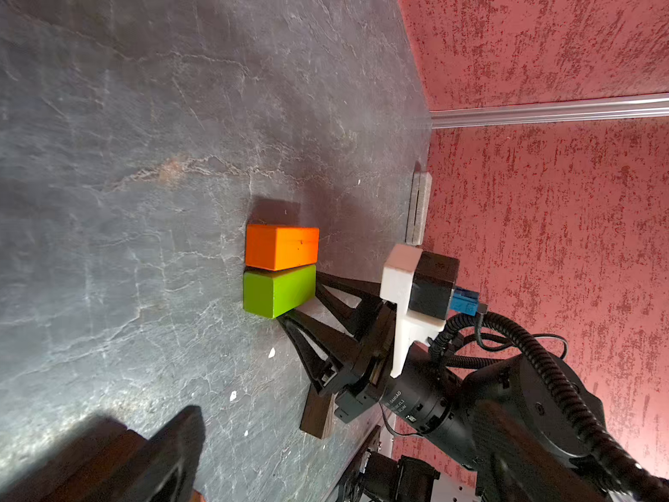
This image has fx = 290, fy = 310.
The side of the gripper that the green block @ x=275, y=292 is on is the left.
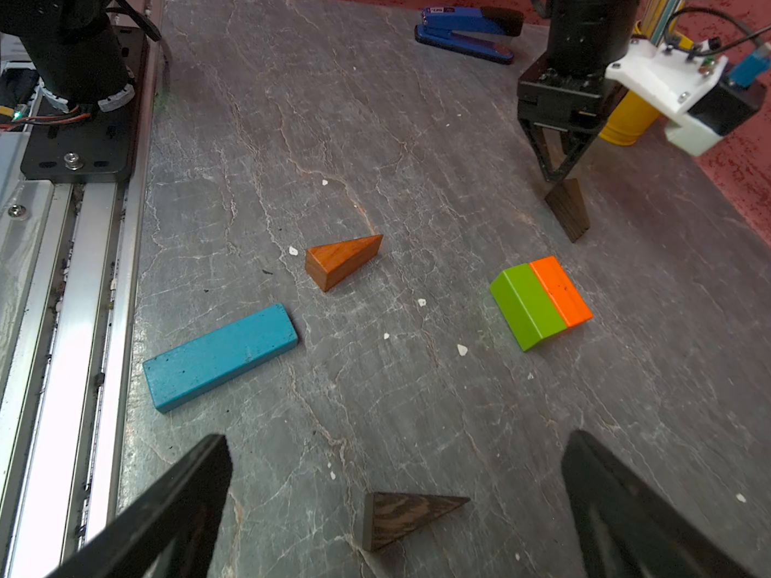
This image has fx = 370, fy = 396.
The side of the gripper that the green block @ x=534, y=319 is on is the right.
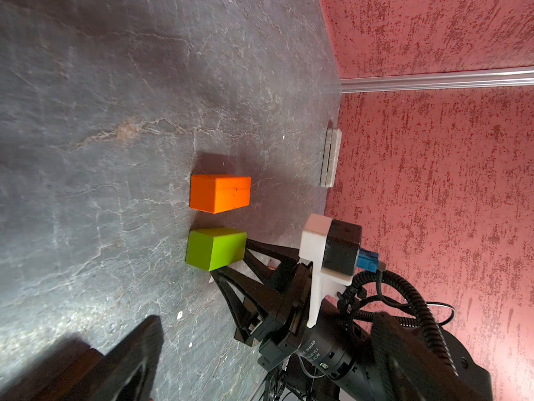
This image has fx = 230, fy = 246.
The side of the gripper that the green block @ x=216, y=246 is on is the left.
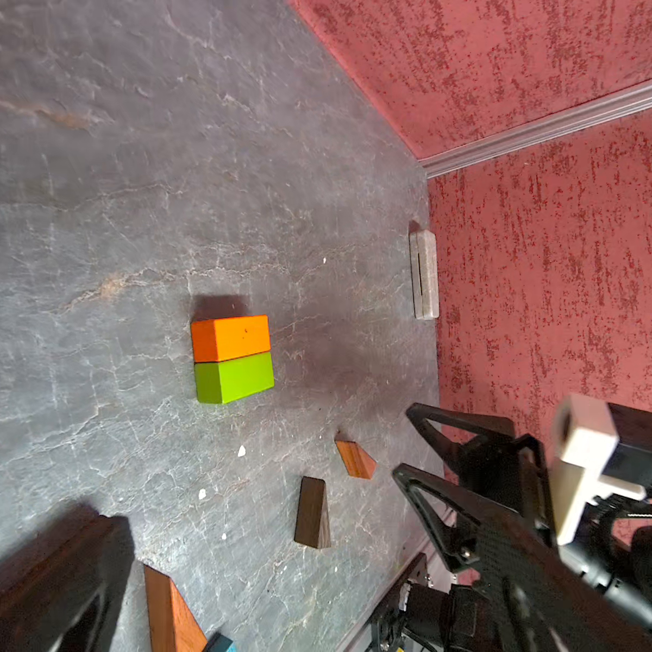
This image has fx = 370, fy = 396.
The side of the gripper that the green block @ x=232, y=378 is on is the left.
